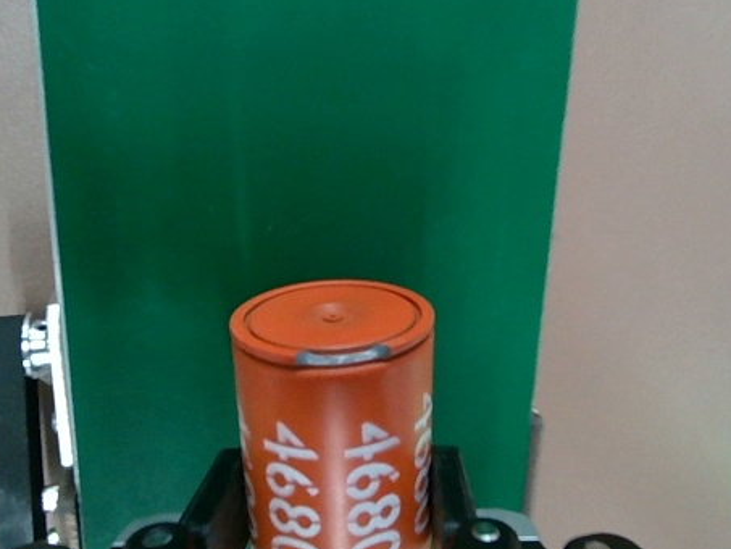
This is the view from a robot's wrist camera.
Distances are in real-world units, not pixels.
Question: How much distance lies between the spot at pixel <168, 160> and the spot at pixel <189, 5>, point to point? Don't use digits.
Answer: Four centimetres.

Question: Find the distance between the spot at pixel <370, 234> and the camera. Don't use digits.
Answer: Nineteen centimetres.

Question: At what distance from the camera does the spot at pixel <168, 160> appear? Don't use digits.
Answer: Sixteen centimetres.

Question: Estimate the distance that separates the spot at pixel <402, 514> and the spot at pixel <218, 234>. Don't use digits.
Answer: Nine centimetres.

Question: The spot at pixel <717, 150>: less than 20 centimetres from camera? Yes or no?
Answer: No.

